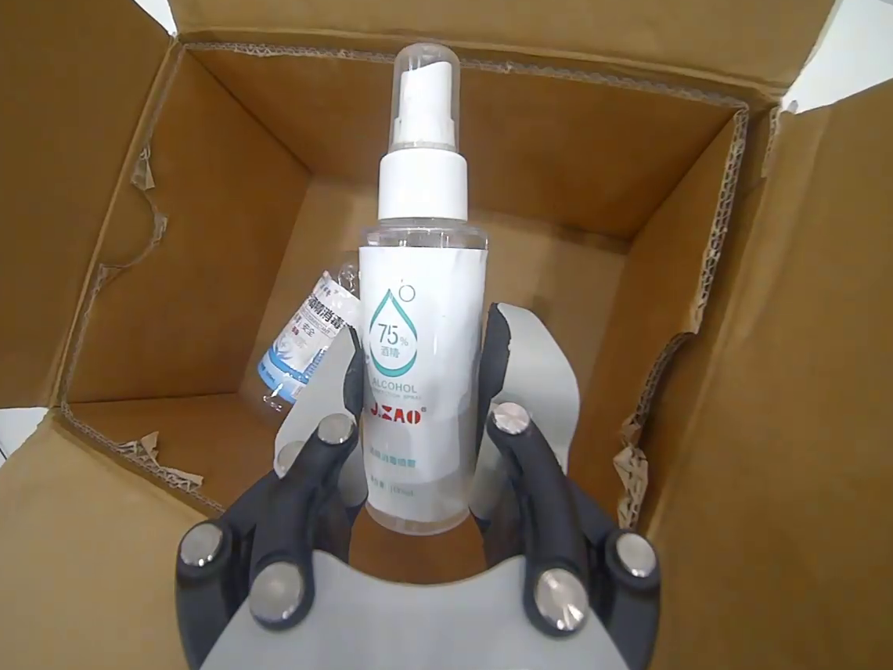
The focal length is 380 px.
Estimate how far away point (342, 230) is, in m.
0.344
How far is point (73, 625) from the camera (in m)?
0.143
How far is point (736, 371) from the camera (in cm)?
11.4
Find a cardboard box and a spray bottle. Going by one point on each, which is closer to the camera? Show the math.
Cardboard box: at (148, 198), depth ≈ 22.4 cm
Spray bottle: at (423, 261), depth ≈ 10.0 cm
Comparison: 10.0 < 22.4
Closer: spray bottle
